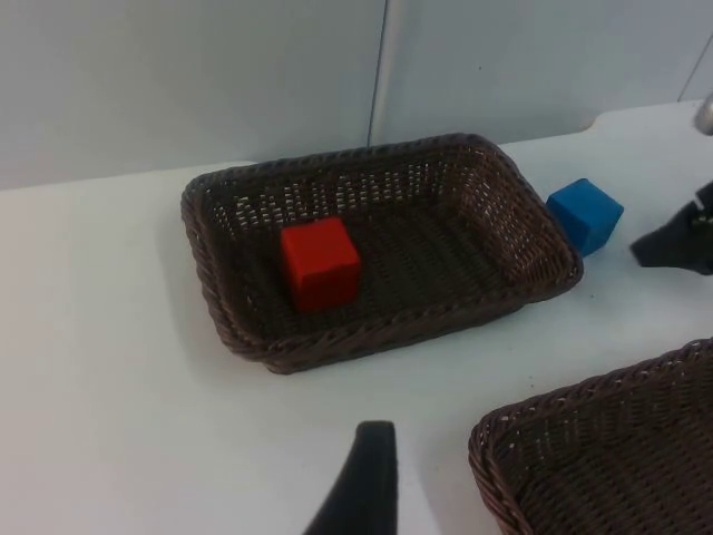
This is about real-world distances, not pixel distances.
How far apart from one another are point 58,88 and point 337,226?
10.20 inches

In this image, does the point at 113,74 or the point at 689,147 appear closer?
the point at 113,74

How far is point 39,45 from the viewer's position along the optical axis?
21.11 inches

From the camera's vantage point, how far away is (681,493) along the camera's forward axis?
0.488 meters

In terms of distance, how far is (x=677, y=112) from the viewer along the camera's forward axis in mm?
825

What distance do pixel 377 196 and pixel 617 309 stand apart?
0.776 ft

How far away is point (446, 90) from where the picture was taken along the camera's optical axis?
2.312 feet

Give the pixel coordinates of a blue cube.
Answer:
(586, 215)

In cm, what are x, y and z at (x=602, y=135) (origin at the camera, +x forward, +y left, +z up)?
(77.8, -27.3, 16.3)

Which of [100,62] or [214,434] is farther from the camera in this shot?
[100,62]

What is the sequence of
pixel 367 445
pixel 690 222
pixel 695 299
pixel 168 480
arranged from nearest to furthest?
1. pixel 367 445
2. pixel 168 480
3. pixel 690 222
4. pixel 695 299

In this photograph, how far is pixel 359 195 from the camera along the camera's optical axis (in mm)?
616

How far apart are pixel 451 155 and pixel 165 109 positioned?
262 millimetres

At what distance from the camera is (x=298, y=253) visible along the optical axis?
52.0cm

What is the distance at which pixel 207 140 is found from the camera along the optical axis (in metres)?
0.658

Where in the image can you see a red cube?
[319,261]

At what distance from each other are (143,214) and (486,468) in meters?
0.385

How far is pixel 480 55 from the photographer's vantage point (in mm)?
683

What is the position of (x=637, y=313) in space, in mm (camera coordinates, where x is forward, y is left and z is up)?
(608, -244, -30)
